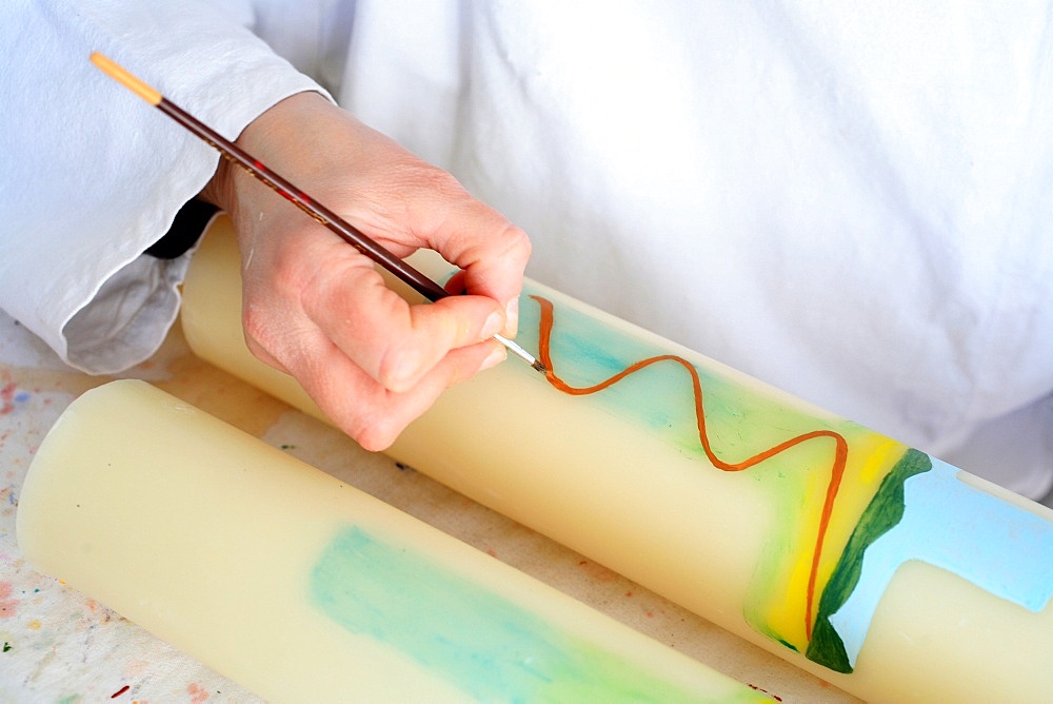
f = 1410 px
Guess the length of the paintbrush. Approx. 6.7 inches
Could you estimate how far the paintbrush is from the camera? Approx. 17.0 inches
